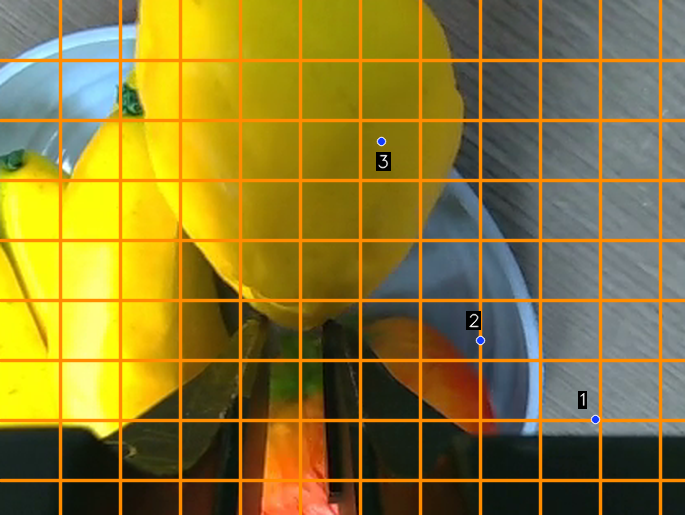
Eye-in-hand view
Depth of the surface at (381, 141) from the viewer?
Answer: 106 mm or so.
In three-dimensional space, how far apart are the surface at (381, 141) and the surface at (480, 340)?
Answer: The distance is about 98 mm.
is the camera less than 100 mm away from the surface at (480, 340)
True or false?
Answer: false
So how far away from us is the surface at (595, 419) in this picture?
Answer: Looks like 209 mm.
